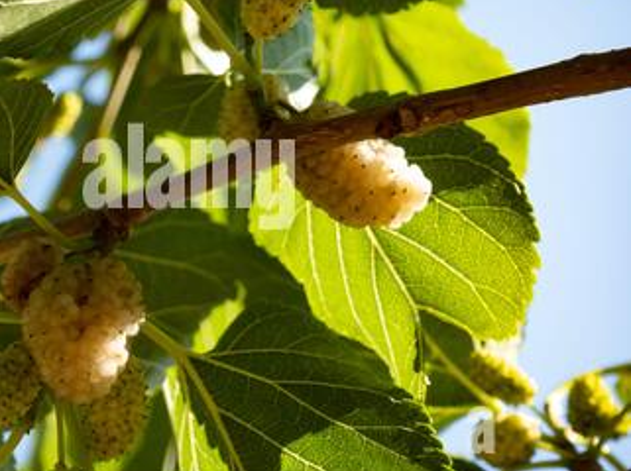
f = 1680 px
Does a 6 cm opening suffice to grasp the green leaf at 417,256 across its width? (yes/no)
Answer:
yes
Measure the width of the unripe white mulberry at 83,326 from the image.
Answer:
1.6 cm
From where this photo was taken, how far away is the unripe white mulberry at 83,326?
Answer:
25.2 cm
